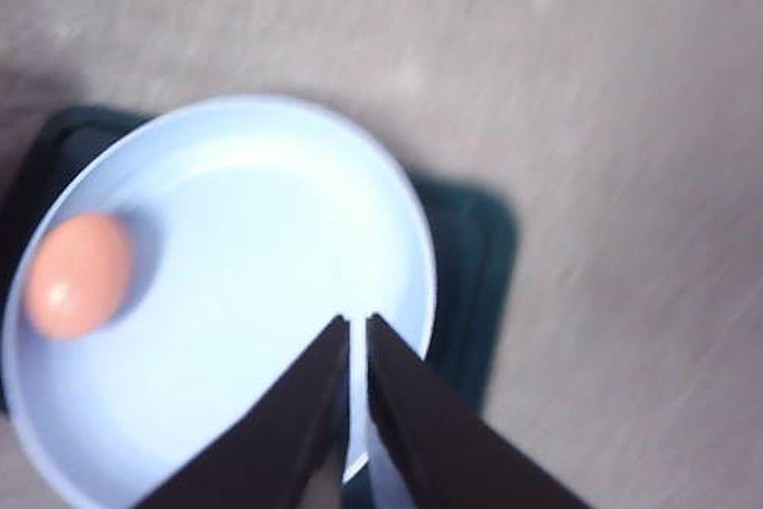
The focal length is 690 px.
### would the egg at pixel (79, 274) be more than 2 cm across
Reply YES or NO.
YES

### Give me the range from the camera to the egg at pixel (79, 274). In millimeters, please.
308 mm

